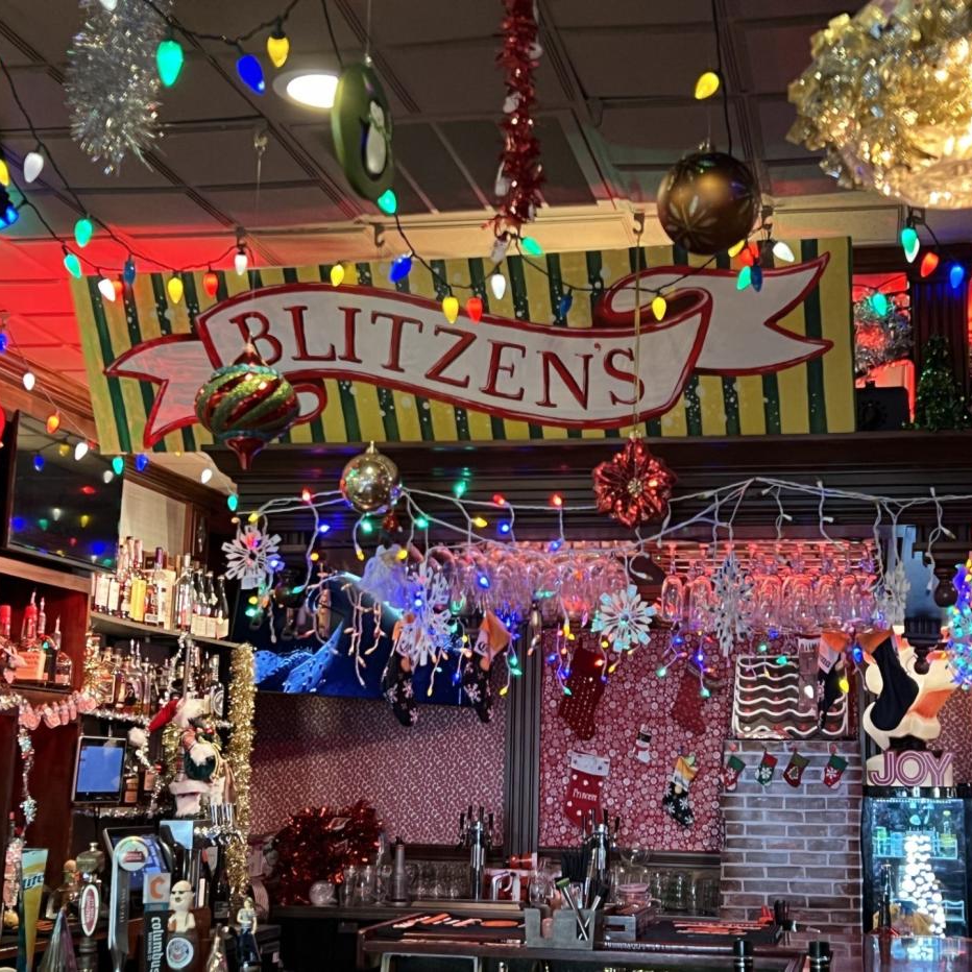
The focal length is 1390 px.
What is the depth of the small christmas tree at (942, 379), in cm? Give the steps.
Endpoints: (939, 335), (939, 431)
True span ~ 33.7 cm
Apparent span = 431 - 335 = 96 px
Depth = focal length * true span / apparent span = 1390 * 33.7 / 96 = 487.9 cm
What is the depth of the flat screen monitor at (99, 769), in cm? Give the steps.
Endpoints: (99, 737), (99, 802)
True span ~ 32.6 cm
Apparent span = 802 - 737 = 65 px
Depth = focal length * true span / apparent span = 1390 * 32.6 / 65 = 697.1 cm
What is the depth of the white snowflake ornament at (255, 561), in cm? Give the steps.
Endpoints: (252, 524), (252, 589)
True span ~ 24.7 cm
Apparent span = 589 - 524 = 65 px
Depth = focal length * true span / apparent span = 1390 * 24.7 / 65 = 528.2 cm
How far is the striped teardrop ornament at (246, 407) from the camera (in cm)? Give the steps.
Endpoints: (214, 440), (283, 376)
True span ~ 26.1 cm
Apparent span = sqrt((283 - 214)**2 + (440 - 376)**2) = 94 px
Depth = focal length * true span / apparent span = 1390 * 26.1 / 94 = 385.9 cm
